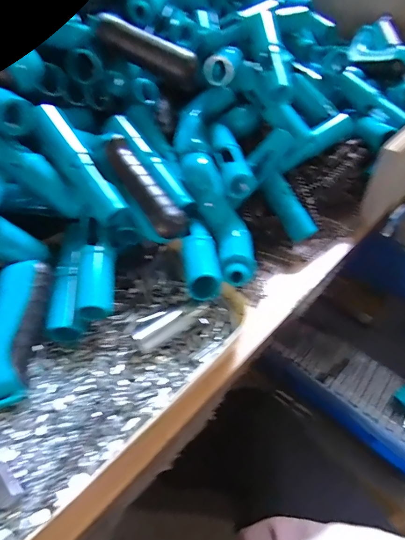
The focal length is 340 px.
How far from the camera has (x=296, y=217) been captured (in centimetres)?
40.5

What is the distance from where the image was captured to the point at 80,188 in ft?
0.999

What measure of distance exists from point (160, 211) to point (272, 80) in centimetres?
21.3

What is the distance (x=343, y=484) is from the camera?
48.2 cm

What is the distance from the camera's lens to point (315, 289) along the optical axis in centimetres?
38.8

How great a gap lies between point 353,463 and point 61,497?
504mm

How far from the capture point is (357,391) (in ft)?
1.924

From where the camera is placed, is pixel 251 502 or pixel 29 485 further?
pixel 251 502

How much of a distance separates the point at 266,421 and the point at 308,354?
0.564 feet

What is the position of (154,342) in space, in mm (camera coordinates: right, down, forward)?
(-41, 61, 289)

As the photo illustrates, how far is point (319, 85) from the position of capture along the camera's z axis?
1.654ft

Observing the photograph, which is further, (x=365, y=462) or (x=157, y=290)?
(x=365, y=462)

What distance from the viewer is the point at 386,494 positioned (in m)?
0.527

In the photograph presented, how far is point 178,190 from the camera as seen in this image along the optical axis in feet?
1.112

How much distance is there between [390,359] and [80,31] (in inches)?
27.20

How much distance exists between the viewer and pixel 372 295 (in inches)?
26.43

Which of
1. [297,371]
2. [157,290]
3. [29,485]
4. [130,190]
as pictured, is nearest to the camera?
[29,485]

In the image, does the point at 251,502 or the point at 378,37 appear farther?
the point at 378,37

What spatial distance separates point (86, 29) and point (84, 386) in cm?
33.9

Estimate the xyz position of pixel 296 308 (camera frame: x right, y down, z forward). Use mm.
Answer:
(102, 41, 371)

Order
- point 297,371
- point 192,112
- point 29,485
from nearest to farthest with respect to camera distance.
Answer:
point 29,485, point 192,112, point 297,371

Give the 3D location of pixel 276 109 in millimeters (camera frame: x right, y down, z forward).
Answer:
(86, -187, 400)

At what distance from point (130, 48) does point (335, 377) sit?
1.905 feet
